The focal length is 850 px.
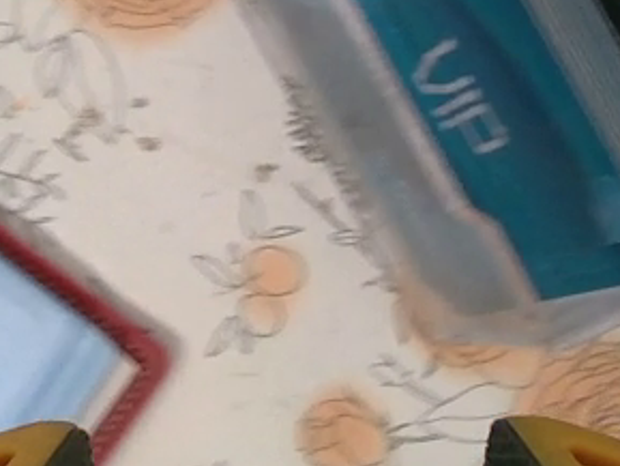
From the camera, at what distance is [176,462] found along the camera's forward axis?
0.192 metres

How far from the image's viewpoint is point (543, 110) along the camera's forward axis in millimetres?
135

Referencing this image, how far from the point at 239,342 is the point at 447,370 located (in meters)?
0.046

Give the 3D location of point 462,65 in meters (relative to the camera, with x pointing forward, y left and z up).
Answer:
(0.140, -0.025, 0.028)

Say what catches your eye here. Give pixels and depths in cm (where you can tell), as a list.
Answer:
- blue card (458, 71): 14.1 cm
- clear plastic box (606, 286)

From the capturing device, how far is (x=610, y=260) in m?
0.140

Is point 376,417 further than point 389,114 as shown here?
Yes

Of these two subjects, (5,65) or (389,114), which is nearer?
(389,114)

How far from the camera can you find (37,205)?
0.187m

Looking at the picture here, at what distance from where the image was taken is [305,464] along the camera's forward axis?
0.625 feet

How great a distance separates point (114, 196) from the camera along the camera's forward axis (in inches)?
7.33

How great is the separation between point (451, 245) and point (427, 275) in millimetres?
18

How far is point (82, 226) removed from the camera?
0.187m

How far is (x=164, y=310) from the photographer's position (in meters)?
0.188

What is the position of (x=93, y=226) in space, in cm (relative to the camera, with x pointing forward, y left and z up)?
(18.7, 4.8, 0.2)

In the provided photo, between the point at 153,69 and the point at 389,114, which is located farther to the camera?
the point at 153,69

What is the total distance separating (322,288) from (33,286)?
0.205ft

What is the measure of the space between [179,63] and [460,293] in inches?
3.04
